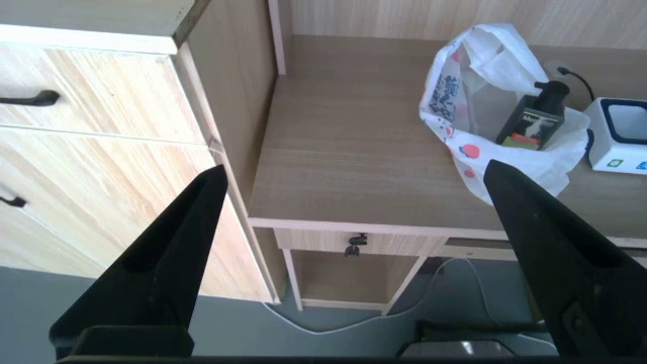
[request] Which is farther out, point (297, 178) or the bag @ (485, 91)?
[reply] The bag @ (485, 91).
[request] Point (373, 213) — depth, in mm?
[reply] 500 mm.
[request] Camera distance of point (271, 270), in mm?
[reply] 869 mm.
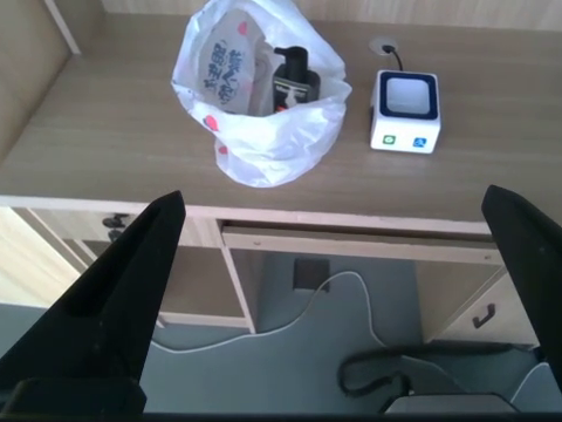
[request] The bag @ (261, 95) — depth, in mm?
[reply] 656 mm.
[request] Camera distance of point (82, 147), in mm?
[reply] 608 mm.
